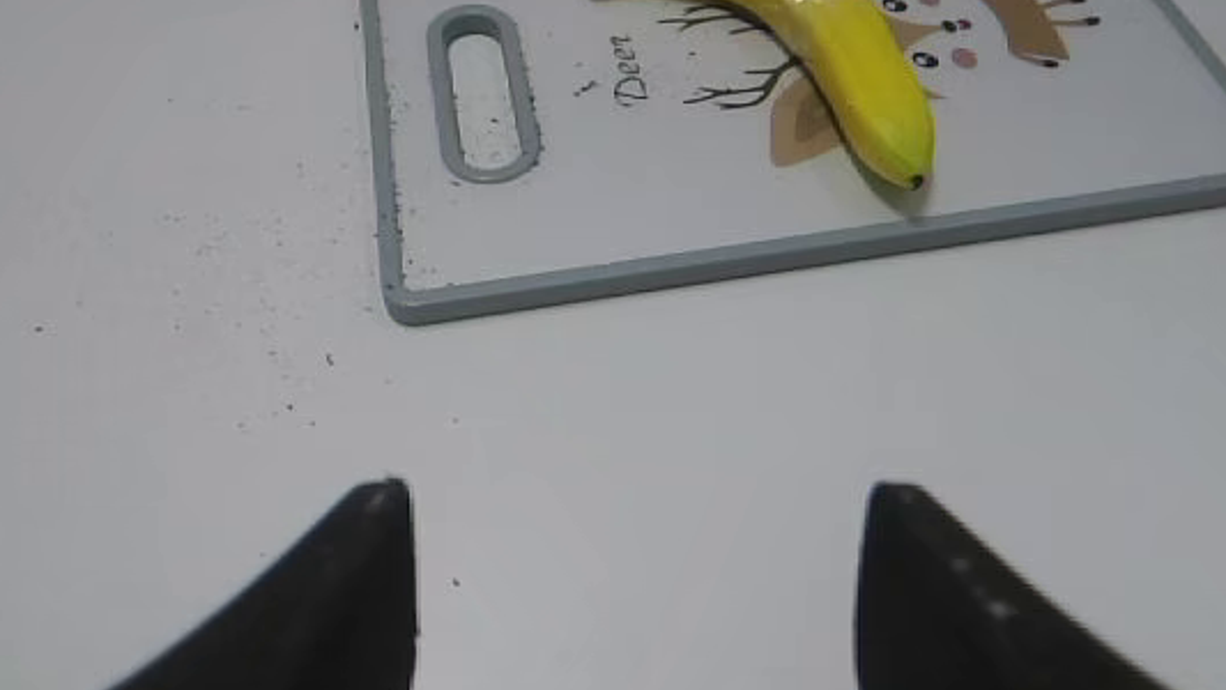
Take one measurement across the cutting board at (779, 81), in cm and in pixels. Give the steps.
True size ≈ 35.5 cm
Endpoints: (372, 136), (1190, 27)
Size in pixels = √((1190 − 372)² + (136 − 27)²) = 825 px
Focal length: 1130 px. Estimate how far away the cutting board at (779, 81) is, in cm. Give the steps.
Distance = focal length × true size / size in pixels = 1130 × 35.5 / 825 = 48.6 cm
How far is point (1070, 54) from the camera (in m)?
0.485
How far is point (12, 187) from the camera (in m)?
0.463
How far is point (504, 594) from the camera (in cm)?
34.7
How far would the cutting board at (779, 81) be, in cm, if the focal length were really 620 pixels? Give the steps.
Distance = focal length × true size / size in pixels = 620 × 35.5 / 825 = 26.7 cm
